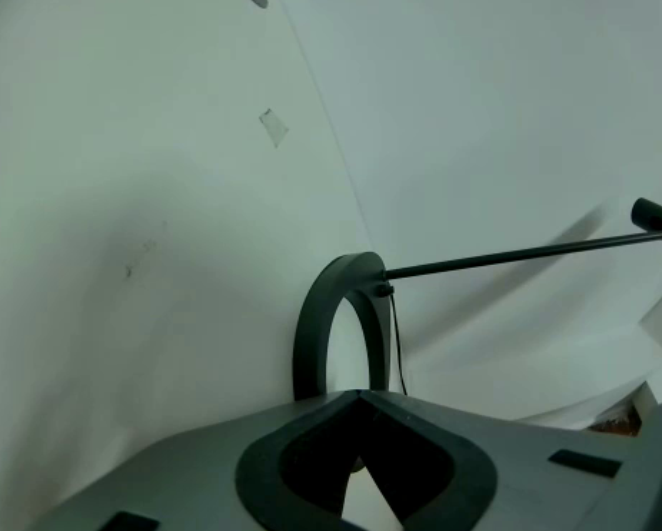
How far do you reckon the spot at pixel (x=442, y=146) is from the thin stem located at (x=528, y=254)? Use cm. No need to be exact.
approximately 15 cm
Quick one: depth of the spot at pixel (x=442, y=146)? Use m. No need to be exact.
approximately 0.22 m
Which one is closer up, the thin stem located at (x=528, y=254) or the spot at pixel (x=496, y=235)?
the thin stem located at (x=528, y=254)
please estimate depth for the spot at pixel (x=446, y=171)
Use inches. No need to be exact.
approximately 9 in
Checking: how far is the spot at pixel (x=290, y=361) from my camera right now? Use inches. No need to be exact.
approximately 4 in
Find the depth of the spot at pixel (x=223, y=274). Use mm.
approximately 83 mm
